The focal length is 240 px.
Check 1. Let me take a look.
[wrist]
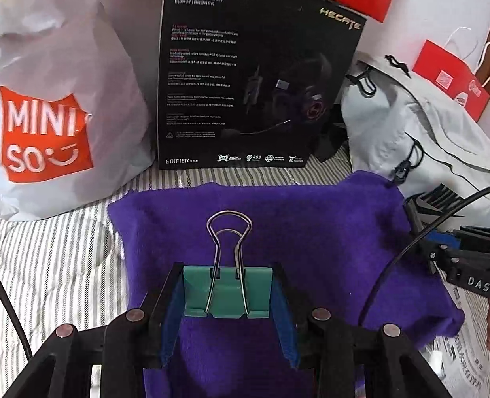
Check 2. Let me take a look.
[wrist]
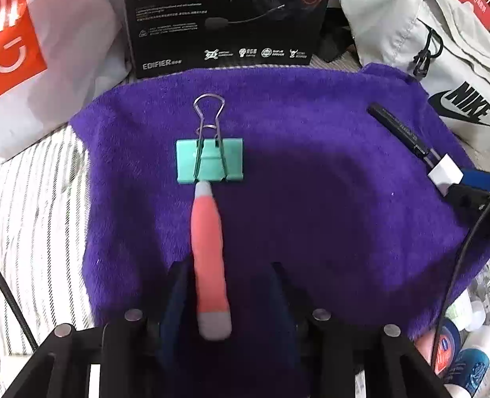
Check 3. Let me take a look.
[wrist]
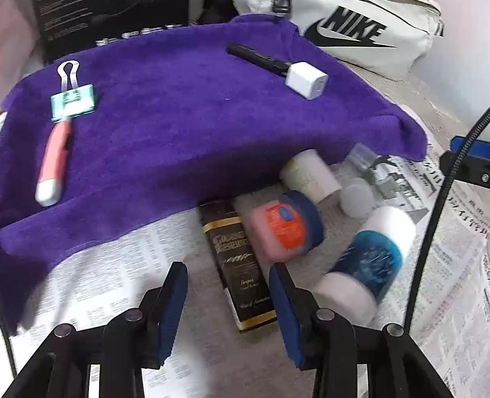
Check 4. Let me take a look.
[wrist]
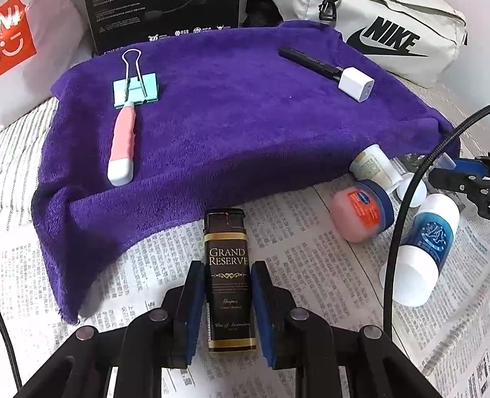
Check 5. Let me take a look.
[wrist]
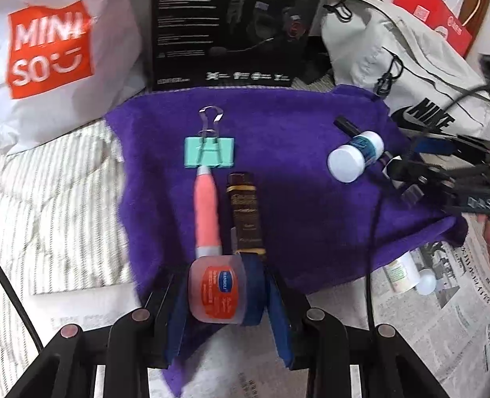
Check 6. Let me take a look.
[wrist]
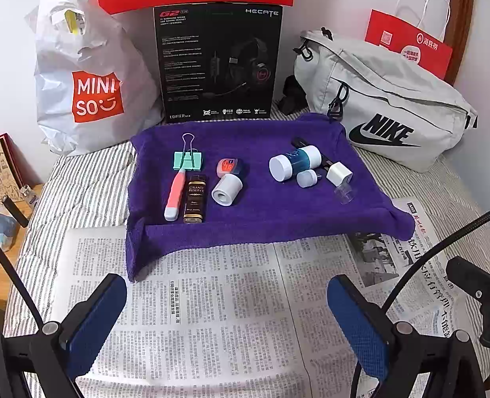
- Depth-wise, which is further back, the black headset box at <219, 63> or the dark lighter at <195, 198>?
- the black headset box
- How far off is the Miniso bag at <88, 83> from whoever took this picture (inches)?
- 10.9 in
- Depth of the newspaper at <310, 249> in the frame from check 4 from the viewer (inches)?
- 5.4 in
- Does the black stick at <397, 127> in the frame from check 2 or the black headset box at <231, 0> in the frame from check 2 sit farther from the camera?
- the black stick
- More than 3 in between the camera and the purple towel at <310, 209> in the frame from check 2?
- yes
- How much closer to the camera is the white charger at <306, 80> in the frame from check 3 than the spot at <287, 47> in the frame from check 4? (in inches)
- 2.3 in
